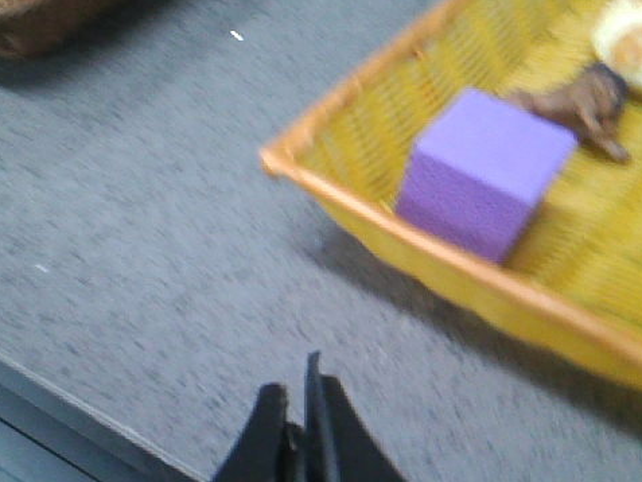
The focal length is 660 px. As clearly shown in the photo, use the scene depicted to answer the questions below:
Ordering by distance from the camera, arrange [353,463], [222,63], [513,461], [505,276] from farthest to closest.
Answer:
[222,63] > [513,461] > [505,276] > [353,463]

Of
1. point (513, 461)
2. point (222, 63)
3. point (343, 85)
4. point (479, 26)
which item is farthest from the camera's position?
point (222, 63)

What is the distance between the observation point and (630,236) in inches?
14.61

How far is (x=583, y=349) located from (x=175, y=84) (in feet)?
1.033

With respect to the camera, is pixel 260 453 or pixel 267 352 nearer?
pixel 260 453

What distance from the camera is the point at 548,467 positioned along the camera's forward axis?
0.290 m

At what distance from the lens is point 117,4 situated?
509mm

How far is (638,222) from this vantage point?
0.379 m

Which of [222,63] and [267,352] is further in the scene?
[222,63]

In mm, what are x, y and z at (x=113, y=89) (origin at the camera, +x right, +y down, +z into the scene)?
(-140, -103, 446)

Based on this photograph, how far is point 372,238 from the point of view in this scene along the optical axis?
1.009 feet

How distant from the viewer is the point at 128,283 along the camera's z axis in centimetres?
34.0

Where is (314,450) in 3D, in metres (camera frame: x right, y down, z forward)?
(-0.001, 0.029, 0.091)

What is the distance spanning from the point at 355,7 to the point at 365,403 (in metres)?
0.342

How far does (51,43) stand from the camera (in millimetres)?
459

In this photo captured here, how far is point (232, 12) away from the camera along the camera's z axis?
0.516 meters

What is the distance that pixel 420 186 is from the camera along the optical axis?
1.056 feet

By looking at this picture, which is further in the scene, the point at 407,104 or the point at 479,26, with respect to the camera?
the point at 479,26

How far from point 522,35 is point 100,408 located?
1.213 ft

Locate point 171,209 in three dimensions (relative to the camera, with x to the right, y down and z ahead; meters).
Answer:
(-0.086, -0.018, 0.377)

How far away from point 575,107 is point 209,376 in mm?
264

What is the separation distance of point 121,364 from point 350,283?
122 mm

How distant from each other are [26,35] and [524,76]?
33.2cm
